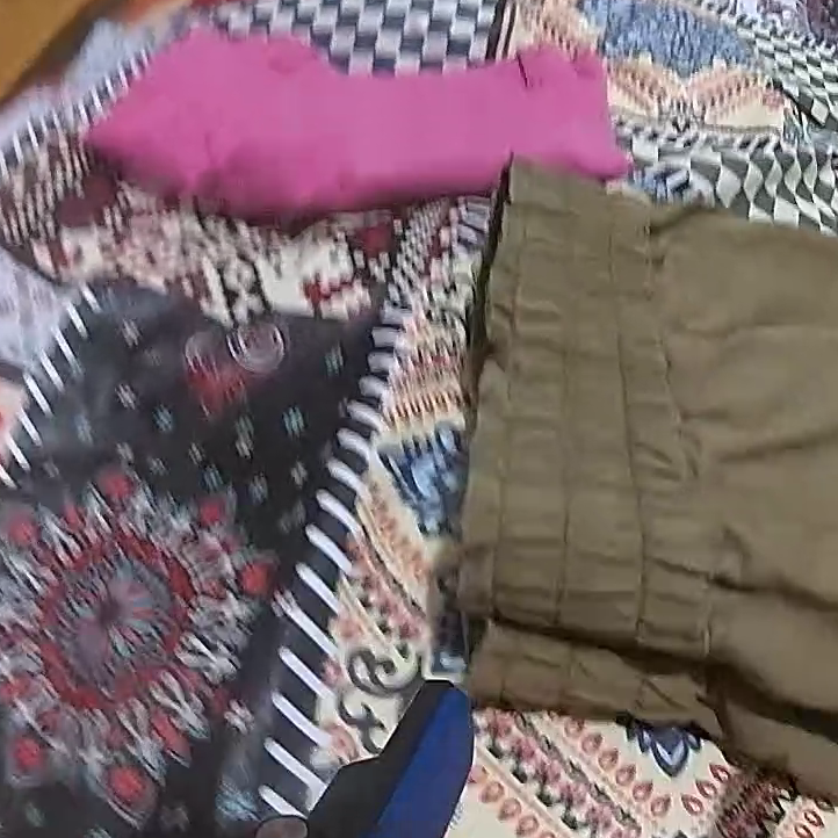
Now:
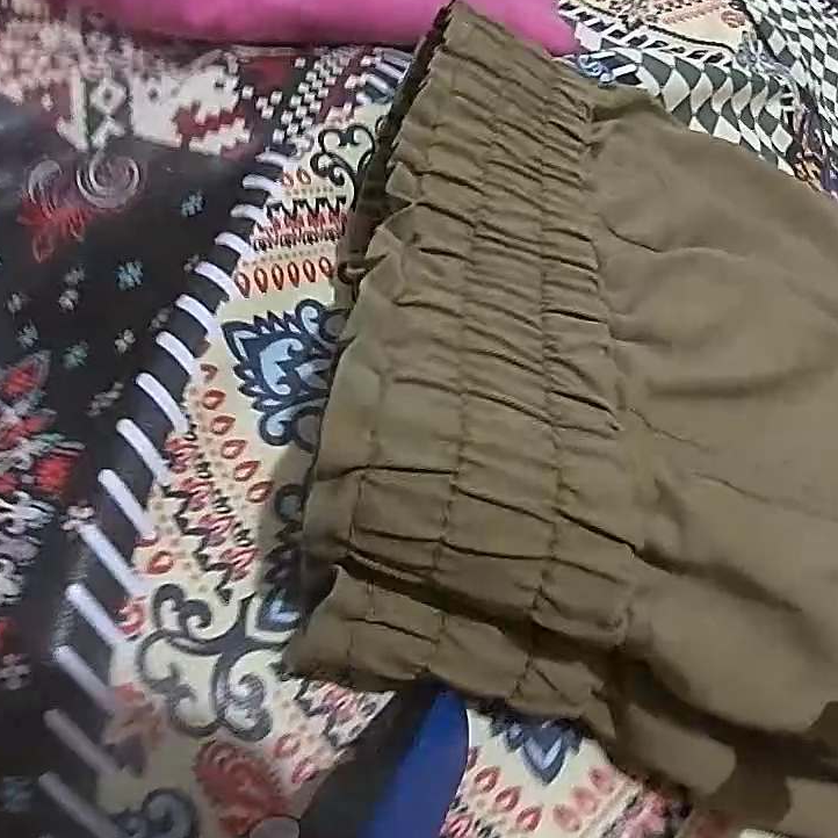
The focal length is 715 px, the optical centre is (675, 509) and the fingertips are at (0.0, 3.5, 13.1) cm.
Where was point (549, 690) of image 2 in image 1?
[662, 700]
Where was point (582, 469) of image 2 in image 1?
[663, 526]
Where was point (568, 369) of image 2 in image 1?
[648, 452]
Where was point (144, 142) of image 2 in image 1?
[281, 314]
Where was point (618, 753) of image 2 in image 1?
[730, 750]
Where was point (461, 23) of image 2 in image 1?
[520, 181]
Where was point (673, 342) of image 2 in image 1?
[739, 414]
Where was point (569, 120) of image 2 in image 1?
[630, 242]
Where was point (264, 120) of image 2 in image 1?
[378, 281]
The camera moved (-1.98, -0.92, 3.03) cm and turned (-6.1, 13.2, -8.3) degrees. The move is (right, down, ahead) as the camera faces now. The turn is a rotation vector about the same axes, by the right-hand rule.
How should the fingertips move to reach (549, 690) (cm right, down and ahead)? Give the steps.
Same point in image 1: (662, 700)
Lens distortion: small
Corrected for the turn = (662, 700) rotated by (6.1, -13.2, 8.3) degrees = (473, 610)
Parallax in y = 610 - 690 = -80 px
Pixels from centre = 610 - 509 = 101 px
Depth = (focal length * move down - pixels from centre * move ahead) / parallax = (715 * (-0.92) - 101 * 3.03) / (-80) = (-657.8 - 306.03) / (-80) = -963.83 / (-80) = 12.0 cm
Right of the camera: about -2.2 cm
Down from the camera: about 3.2 cm
From the fingertips = (right, down, depth) - fingertips = (-2.2, 3.2, 12.0) - (0.0, 3.5, 13.1) = (-2.2, -0.3, -1.1) cm
Would closing now pinch that exact spot? maybe
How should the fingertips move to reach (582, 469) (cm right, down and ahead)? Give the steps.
Same point in image 1: (663, 526)
Lens distortion: small
Corrected for the turn = (663, 526) rotated by (6.1, -13.2, 8.3) degrees = (498, 435)
Parallax in x = 498 - 582 = -84 px
Pixels from centre = 498 - 675 = -177 px
Depth = (focal length * move right - pixels from centre * move ahead) / parallax = (715 * (-1.98) - (-177) * 3.03) / (-84) = (-1415.7 - (-536.31)) / (-84) = -879.39 / (-84) = 10.5 cm
Right of the camera = (x - centre x) * depth / focal length = (582 - 675) * 10.5 / 715 = -1.4 cm
Down from the camera = (y - centre y) * depth / focal length = (469 - 509) * 10.5 / 715 = -0.6 cm
From the fingertips = (right, down, depth) - fingertips = (-1.4, -0.6, 10.5) - (0.0, 3.5, 13.1) = (-1.4, -4.1, -2.6) cm
Would closing now pinch that exact spot? no
